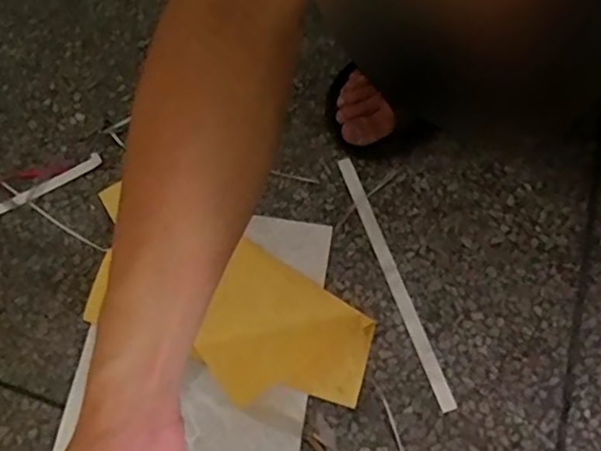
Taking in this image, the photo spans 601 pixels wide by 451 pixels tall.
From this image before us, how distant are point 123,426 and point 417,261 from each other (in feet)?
1.14

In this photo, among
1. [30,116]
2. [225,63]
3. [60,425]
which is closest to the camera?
[225,63]

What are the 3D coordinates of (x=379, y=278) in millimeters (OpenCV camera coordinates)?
(74, 50, 571)

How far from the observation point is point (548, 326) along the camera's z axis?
1.809ft

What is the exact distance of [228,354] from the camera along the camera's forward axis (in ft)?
1.72

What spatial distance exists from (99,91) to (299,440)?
0.43m

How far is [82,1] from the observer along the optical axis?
28.26 inches

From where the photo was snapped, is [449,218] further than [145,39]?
No

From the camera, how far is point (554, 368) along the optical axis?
533 mm

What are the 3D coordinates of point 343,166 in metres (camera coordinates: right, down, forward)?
(0.043, -0.061, 0.623)

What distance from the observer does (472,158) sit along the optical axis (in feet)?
2.07

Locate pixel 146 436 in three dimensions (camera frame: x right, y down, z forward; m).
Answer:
(-0.081, 0.111, 0.313)

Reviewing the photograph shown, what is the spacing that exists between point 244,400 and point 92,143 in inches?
12.57

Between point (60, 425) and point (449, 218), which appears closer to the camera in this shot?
point (60, 425)

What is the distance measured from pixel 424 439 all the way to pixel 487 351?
96 millimetres

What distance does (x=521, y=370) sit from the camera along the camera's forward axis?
53.4cm

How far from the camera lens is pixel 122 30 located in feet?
2.30

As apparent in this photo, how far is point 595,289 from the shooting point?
566mm

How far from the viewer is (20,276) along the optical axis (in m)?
0.57

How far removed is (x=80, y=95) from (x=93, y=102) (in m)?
0.02

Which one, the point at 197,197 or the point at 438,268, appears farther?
the point at 438,268

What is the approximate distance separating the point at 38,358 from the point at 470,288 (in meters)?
0.40

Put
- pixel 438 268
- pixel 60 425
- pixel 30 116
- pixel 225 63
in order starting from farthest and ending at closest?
1. pixel 30 116
2. pixel 438 268
3. pixel 60 425
4. pixel 225 63
